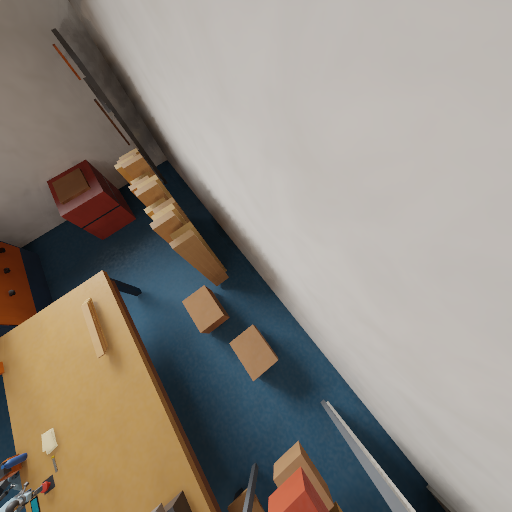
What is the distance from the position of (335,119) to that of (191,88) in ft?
3.005

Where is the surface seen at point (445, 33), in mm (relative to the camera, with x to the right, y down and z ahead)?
(235, -275, 254)

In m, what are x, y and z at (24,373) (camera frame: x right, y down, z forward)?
(-2.723, 1.382, 2.416)

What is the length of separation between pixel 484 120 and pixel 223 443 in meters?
3.627

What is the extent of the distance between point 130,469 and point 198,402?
98.0 cm

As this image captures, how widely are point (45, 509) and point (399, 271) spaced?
3.606 metres

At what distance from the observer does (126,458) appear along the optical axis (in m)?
2.015

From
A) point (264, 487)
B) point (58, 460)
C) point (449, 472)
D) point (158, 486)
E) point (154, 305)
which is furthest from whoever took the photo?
point (154, 305)

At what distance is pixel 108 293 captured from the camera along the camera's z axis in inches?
105.81

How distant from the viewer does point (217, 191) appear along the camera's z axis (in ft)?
6.828

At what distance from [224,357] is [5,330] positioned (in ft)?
9.716

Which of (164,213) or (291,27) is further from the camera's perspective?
(164,213)

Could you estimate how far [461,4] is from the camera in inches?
9.14

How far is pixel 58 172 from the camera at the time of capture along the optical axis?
12.019 ft

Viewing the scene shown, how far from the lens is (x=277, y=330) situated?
3118 mm

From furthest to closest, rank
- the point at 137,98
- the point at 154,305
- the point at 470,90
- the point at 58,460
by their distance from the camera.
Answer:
the point at 154,305, the point at 137,98, the point at 58,460, the point at 470,90

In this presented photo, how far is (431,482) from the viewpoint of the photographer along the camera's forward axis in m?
2.136

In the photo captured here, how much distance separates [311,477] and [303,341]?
137.7cm

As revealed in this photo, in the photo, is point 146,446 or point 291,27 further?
point 146,446

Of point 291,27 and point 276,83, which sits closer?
point 291,27

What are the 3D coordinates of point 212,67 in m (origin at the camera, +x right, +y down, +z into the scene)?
(-0.157, -0.680, 0.741)

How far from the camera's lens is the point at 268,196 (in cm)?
104.8

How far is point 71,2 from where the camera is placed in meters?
2.391
